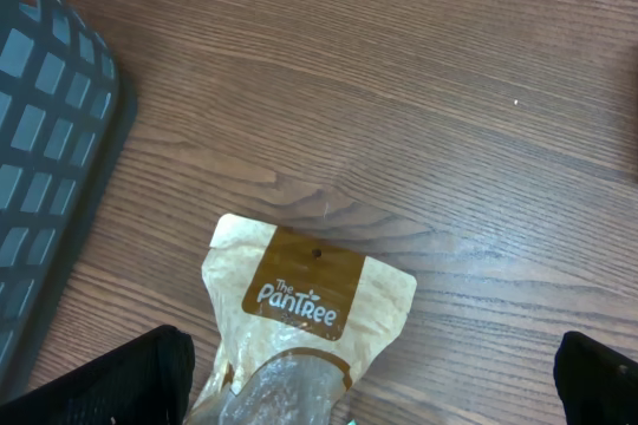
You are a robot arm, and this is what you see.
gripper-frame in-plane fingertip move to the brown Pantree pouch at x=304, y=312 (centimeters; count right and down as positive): [-4.2, 9.7]
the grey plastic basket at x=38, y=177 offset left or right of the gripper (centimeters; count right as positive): -20.5
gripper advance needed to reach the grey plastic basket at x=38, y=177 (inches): 5.9
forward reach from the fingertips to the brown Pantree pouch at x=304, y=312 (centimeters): 12.6
